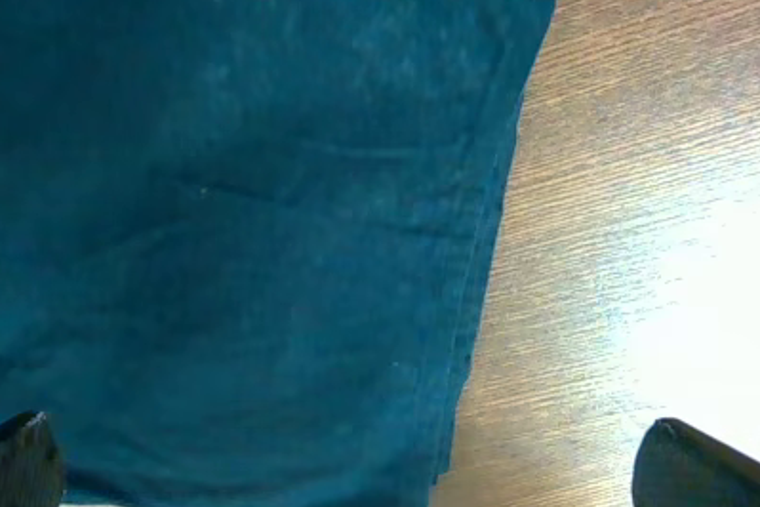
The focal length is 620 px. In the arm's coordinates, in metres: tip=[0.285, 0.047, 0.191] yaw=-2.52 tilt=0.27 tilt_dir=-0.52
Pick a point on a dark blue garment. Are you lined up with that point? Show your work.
Dark blue garment: pixel (130, 100)
Where the gripper would land: (398, 221)
Error right in the image ≈ -0.121 m
Error up in the image ≈ 0.055 m
Image right, in the arm's axes = (cos(yaw), sin(yaw)) = (cos(-2.52), sin(-2.52)) = (-0.813, -0.582)
Image up, in the arm's axes = (-sin(yaw), cos(yaw)) = (0.582, -0.813)
Move = error right × image right + error up × image up = -0.121 × (-0.813, -0.582) + 0.055 × (0.582, -0.813) = (0.130, 0.026) m
New position = tip + move = (0.285, 0.047) + (0.130, 0.026) = (0.415, 0.073) m
Distance to move = √(0.130² + 0.026²) = 0.133 m
Lined up (within 0.02 m)? 0.133 ≥ 0.02, so no
